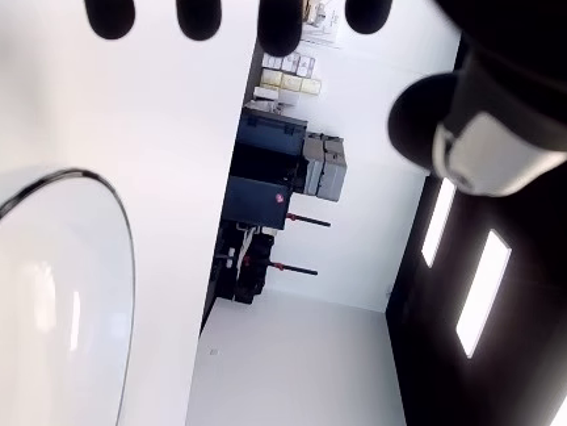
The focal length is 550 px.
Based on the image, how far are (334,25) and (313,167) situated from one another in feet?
3.395

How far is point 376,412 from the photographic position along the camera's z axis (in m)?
3.625

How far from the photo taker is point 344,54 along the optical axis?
3862 millimetres

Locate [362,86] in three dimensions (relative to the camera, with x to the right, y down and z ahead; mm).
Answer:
(584, -926, 3952)

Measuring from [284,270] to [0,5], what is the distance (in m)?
4.843

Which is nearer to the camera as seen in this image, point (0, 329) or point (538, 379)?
point (0, 329)

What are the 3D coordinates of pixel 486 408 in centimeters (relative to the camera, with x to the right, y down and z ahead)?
(124.1, 121.8, 303.4)

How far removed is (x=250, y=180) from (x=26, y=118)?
3.400 meters

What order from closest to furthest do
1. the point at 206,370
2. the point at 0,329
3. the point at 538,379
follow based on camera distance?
the point at 0,329 → the point at 538,379 → the point at 206,370

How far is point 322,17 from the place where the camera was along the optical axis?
12.344ft

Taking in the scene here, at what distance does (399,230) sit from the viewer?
450.8cm

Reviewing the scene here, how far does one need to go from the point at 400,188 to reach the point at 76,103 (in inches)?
166.60

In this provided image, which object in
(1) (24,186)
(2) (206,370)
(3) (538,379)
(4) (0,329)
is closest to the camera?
(1) (24,186)

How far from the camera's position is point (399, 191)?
14.218 ft

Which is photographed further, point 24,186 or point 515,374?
point 515,374

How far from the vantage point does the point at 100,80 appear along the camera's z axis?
223mm

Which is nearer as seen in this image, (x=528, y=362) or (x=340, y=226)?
(x=528, y=362)

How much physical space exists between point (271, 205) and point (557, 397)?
7.249ft

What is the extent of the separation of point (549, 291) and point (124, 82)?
9.899 ft

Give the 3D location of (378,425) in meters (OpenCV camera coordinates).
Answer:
(0.648, 1.464, 3.515)

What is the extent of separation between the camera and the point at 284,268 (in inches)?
194.84

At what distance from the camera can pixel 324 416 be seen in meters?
3.507

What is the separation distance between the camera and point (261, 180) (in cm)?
356.7
